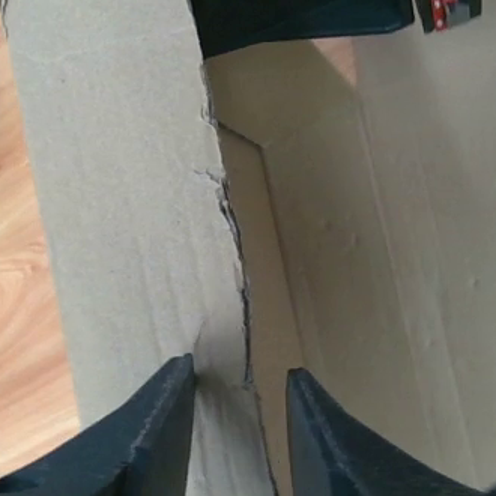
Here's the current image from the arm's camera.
(1) Measure the gap from the fingertips to the plain brown cardboard mailer box at (x=456, y=223).
(1) 28 cm
(2) 19 cm
Solution: 2
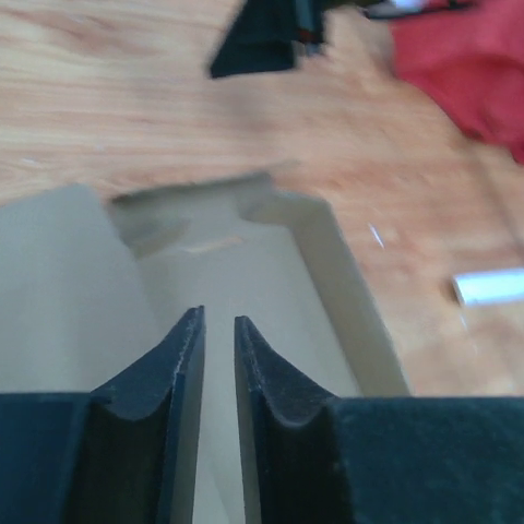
(2) Measure the gap from the fingertips to the plain brown cardboard mailer box at (x=39, y=294).
(1) 7 cm
(2) 37 cm
(3) 21 cm
(4) 12 cm
Solution: 3
